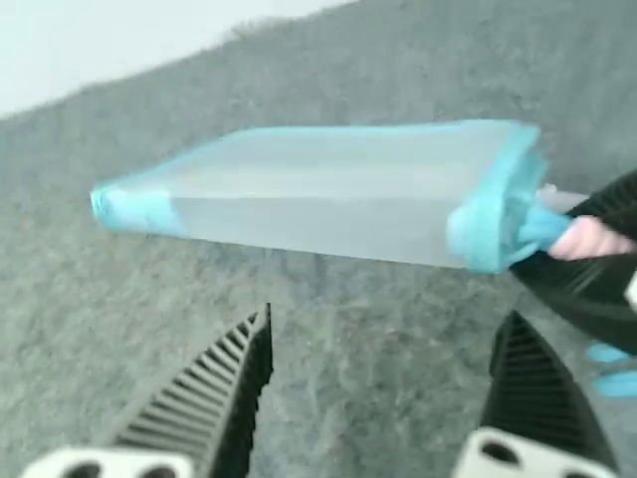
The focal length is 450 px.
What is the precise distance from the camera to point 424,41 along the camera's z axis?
303mm

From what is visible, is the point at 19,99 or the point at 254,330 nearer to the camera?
the point at 254,330

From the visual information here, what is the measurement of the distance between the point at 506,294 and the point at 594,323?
8.7 cm

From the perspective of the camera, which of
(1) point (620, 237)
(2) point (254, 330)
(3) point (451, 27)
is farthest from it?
(3) point (451, 27)

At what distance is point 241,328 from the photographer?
11.5 centimetres

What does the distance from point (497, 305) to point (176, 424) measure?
16.9cm

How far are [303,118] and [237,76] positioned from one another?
0.072 meters

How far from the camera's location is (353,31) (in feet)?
1.066

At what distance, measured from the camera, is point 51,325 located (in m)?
0.255

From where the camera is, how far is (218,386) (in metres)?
0.093

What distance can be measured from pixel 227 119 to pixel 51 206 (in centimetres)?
13.1

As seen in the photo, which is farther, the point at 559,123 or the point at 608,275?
the point at 559,123

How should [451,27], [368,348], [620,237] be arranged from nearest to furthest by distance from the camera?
[620,237] < [368,348] < [451,27]

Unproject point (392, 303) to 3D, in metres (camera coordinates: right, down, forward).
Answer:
(0.038, 0.033, 0.220)

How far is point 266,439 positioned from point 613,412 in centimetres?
14.5

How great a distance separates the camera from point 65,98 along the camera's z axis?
1.178ft

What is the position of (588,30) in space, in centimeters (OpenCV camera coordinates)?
(17.1, -12.9, 28.1)

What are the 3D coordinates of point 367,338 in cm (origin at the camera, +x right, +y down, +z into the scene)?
(2.5, 4.8, 21.5)

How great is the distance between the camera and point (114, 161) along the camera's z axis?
1.015 ft

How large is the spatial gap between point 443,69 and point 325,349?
0.631ft

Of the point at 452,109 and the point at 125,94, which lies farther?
the point at 125,94

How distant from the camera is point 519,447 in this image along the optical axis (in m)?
0.070

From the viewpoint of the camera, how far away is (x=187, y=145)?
303 millimetres
